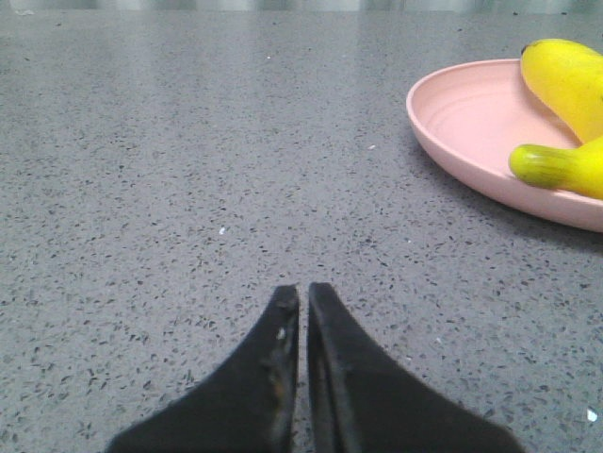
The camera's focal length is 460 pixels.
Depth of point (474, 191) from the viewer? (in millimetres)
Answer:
246 millimetres
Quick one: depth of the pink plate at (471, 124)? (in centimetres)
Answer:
30.6 centimetres
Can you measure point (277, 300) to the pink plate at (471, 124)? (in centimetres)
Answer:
24.6 centimetres
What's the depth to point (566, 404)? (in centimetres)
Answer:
14.6 centimetres
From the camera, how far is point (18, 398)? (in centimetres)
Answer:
14.5 centimetres
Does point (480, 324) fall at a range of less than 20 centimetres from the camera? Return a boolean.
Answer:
true
